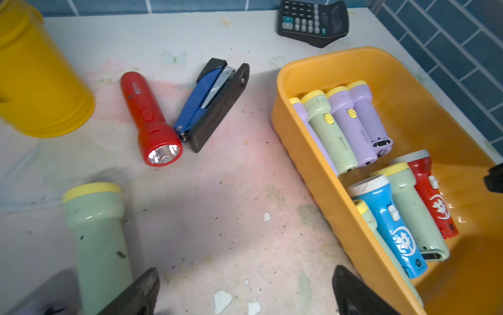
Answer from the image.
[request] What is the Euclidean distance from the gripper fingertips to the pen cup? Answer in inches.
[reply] 10.0 inches
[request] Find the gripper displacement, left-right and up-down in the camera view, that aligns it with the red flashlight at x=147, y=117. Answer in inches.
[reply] Left 4.5 inches, up 1.8 inches
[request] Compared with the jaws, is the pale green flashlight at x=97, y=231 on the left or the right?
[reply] Left
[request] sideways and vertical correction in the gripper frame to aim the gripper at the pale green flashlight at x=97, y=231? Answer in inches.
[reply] Left 5.2 inches, down 1.2 inches
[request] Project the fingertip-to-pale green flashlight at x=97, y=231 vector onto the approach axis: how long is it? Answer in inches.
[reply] 2.2 inches
